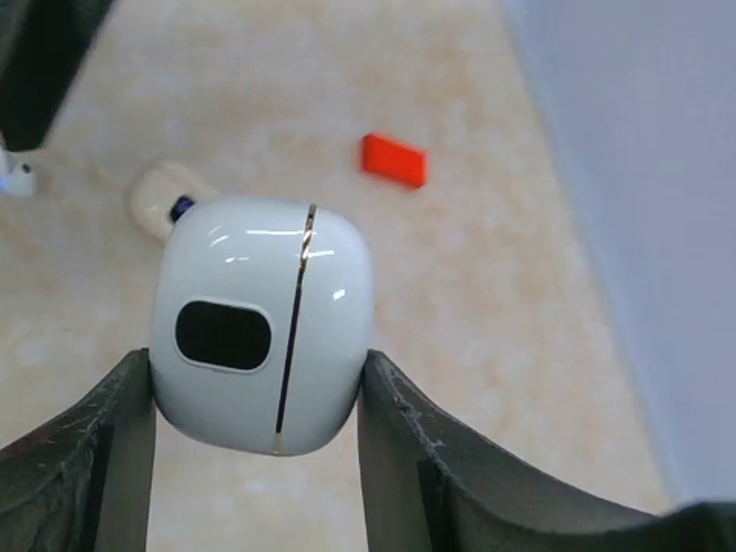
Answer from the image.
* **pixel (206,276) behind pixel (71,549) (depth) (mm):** 54
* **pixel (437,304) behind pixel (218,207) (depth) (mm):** 352
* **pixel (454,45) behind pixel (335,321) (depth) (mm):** 427
